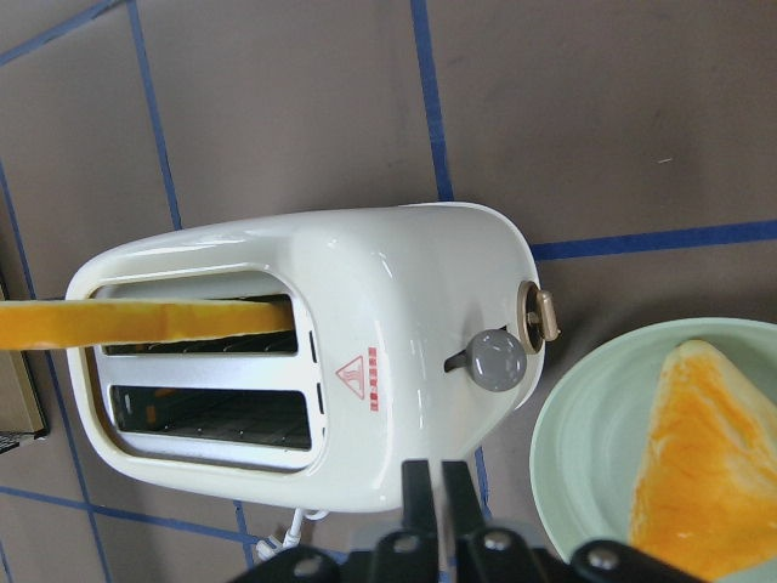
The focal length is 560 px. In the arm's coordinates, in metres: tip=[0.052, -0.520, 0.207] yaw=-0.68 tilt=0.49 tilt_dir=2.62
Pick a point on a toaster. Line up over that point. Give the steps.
Toaster: pixel (366, 352)
Where the gripper would land: (570, 333)
Gap right in the picture ≈ -0.044 m
Gap up in the picture ≈ 0.027 m, after correcting for the viewing angle (in raw pixels, the point is below the landing spot)
Picture right, in the arm's axes = (cos(yaw), sin(yaw)) = (cos(-0.68), sin(-0.68)) = (0.778, -0.629)
Picture up, in the arm's axes = (-sin(yaw), cos(yaw)) = (0.629, 0.778)
Move = gap right * picture right + gap up * picture up = -0.044 * (0.778, -0.629) + 0.027 * (0.629, 0.778) = (-0.017, 0.049) m
Goal = tip + move = (0.052, -0.520) + (-0.017, 0.049) = (0.035, -0.471) m
Distance to move = sqrt((-0.017)^2 + 0.049^2) = 0.052 m
Lined up before the move (within 0.02 m)? 0.052 >= 0.02, so no
